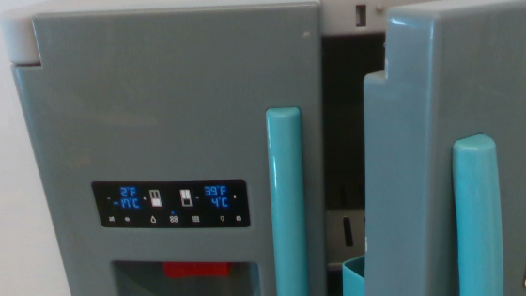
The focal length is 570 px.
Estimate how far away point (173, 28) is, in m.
0.29
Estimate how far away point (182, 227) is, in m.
0.33
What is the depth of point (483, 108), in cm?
24.1
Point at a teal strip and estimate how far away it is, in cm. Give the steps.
Location: (474, 152)
Edge pixels: (460, 291), (502, 291)
Size in pixels = 502 - 460 = 42 px
True size: about 1.8 cm
Depth = focal length * true size / size in pixels = 570 * 1.8 / 42 = 24.4 cm
